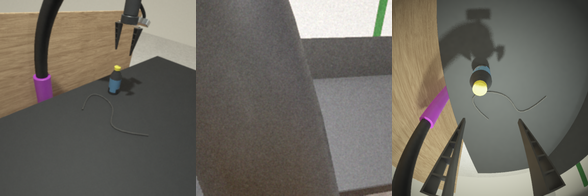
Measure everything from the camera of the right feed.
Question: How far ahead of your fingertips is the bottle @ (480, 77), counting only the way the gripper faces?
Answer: 0.101 m

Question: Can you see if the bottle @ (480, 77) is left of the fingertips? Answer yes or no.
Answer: Yes

